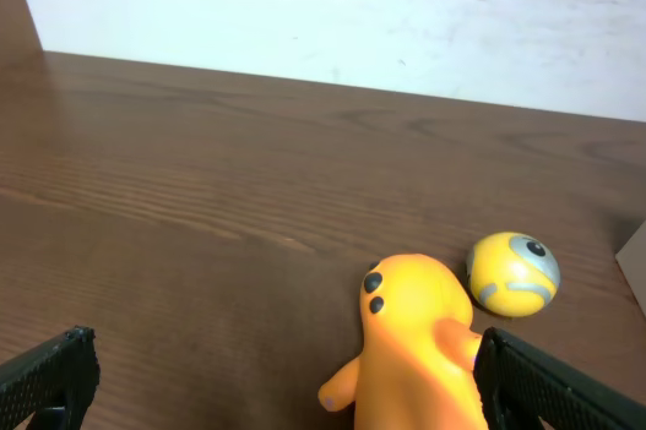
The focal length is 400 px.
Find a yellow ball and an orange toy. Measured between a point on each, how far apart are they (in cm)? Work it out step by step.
Yellow ball: at (514, 272), depth ≈ 25.3 cm
Orange toy: at (407, 381), depth ≈ 18.8 cm
Difference in the image plane ≈ 9.8 cm
Depth difference = 25.3 - 18.8 = 6.5 cm
Total distance = √(difference in the image plane² + depth difference²) = √(9.8² + 6.5²) = 11.8 cm
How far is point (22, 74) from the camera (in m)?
0.592
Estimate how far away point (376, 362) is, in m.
0.207
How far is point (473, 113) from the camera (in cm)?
53.5
